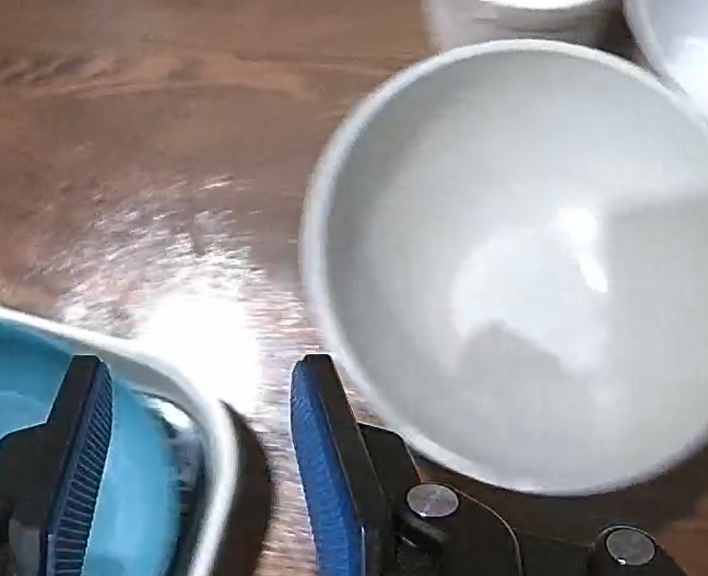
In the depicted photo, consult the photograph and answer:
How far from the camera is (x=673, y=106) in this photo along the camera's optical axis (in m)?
0.215

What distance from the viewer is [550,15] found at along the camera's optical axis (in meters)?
0.235

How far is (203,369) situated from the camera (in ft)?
0.801

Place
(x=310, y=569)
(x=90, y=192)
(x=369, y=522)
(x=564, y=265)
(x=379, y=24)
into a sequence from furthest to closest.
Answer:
1. (x=379, y=24)
2. (x=90, y=192)
3. (x=564, y=265)
4. (x=310, y=569)
5. (x=369, y=522)

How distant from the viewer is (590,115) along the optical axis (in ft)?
0.766

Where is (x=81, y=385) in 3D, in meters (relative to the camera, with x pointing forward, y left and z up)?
(0.103, 0.044, -0.017)

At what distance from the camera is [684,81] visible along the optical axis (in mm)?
273

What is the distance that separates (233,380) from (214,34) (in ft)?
0.572

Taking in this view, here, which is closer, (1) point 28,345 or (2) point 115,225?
(1) point 28,345

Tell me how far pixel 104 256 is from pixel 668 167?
0.224m

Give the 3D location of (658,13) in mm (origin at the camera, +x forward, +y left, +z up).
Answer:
(268, -145, 116)

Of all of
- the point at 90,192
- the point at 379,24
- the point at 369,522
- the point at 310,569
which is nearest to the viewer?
the point at 369,522

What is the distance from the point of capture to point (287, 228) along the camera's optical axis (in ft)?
0.871

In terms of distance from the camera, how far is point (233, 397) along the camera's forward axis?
0.787ft

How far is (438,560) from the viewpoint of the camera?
78mm

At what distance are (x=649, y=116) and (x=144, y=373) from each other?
0.200 meters

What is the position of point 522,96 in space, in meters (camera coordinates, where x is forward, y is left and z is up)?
(0.234, -0.064, 0.067)

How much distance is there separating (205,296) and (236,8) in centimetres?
15.7

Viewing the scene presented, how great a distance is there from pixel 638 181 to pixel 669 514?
0.391 feet

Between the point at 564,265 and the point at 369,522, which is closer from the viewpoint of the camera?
the point at 369,522

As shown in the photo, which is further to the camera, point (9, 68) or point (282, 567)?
point (9, 68)

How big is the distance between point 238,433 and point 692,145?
7.47 inches

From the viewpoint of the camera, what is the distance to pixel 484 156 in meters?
0.242
